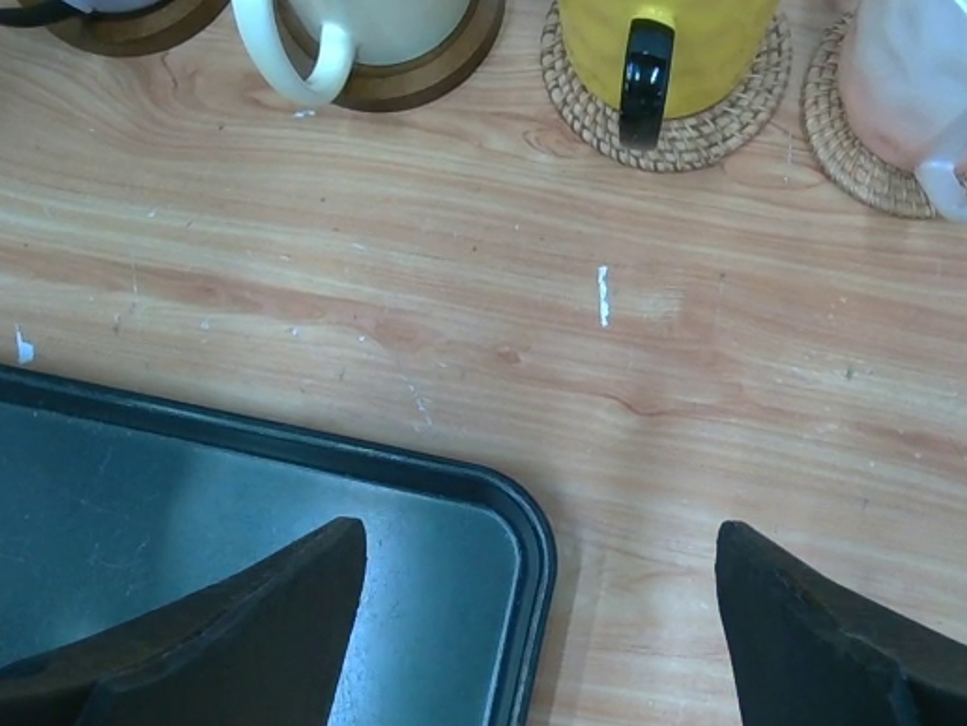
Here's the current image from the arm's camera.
what's the side-to-side gap from the fingers to the tan woven coaster at (692, 141)
A. right: 2.3in
B. left: 2.3in
Answer: A. right: 2.3in
In the approach direction, what's the distance between the fingertips and the tan woven coaster at (692, 141)?
A. 8.5in
B. 16.7in
C. 4.3in
D. 32.9in
Answer: A. 8.5in
